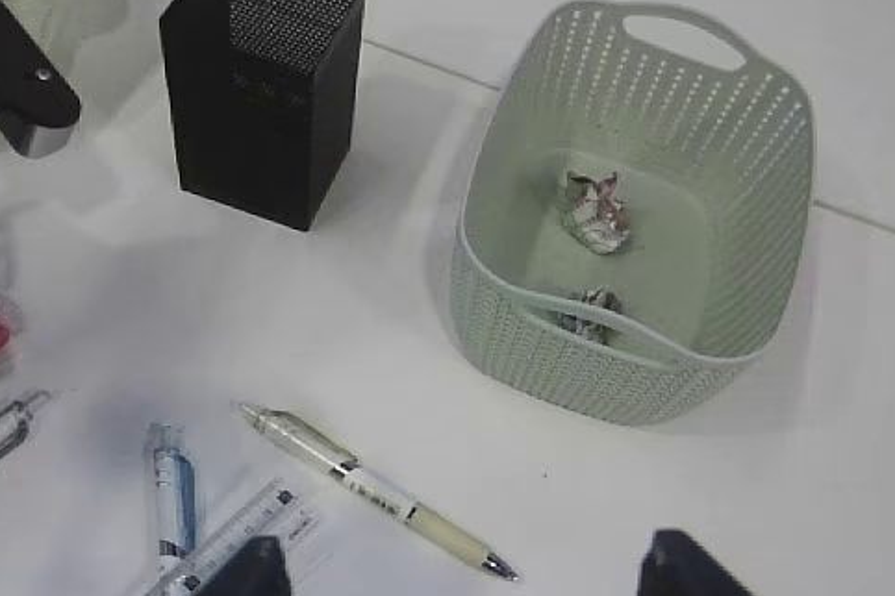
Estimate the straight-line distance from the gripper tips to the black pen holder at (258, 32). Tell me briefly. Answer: Close to 16.4 in.
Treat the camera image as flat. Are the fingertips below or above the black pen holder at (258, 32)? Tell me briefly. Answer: In the camera image, the fingertips are below the black pen holder at (258, 32).
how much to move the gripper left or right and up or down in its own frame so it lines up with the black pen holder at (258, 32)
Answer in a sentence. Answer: It's 3.8 in to the left and 1.4 in up.
